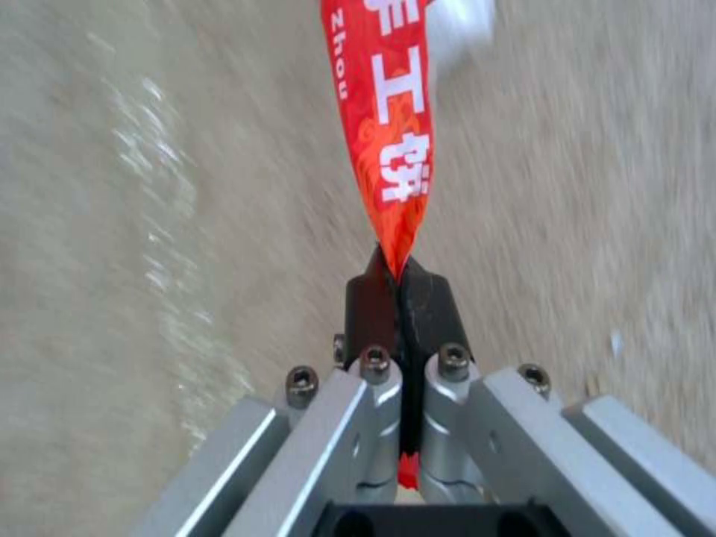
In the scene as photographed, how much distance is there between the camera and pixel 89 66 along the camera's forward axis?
258 mm

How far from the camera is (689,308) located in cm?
23.7

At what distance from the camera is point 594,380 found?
246mm

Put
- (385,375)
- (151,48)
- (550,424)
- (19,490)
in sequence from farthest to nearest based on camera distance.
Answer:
(151,48) > (19,490) > (385,375) > (550,424)

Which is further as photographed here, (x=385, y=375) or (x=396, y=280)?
(x=396, y=280)

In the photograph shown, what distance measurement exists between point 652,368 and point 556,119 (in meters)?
0.143

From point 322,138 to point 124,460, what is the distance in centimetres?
20.7

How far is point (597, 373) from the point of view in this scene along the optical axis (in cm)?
24.7

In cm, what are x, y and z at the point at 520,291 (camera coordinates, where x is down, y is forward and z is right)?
(1.1, 25.8, 11.5)

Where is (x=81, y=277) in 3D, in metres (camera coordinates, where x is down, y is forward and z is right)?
(0.003, 0.237, -0.183)

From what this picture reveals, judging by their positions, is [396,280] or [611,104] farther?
[611,104]

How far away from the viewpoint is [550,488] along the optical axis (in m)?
0.062

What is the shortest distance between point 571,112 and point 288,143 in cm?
20.6

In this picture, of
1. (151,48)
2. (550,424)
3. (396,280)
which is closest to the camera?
(550,424)

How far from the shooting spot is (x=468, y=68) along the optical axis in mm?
261

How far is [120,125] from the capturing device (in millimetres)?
252

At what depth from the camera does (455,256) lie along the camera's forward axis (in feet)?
0.853

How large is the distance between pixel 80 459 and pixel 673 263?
0.398 metres

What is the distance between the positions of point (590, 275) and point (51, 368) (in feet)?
1.200

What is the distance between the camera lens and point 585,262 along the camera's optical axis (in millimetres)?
258

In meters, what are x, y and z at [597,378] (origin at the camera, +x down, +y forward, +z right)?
(0.055, 0.246, 0.163)

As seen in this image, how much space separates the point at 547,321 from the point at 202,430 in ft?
0.790

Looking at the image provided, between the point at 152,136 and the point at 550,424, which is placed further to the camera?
the point at 152,136
